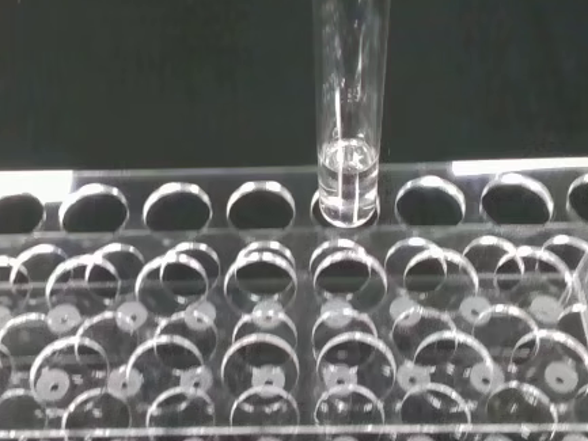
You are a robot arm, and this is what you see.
(1) how far is it pixel (140, 125) to pixel (317, 324)
In inches, please. Return JSON.
Solution: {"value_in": 4.9}
(2) How far is pixel (86, 224) from pixel (346, 273), in inches? Return JSON.
Solution: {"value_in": 4.0}
(3) Find the distance between pixel (346, 273) and the camera. In inches, please. Return JSON.
Solution: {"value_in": 11.6}
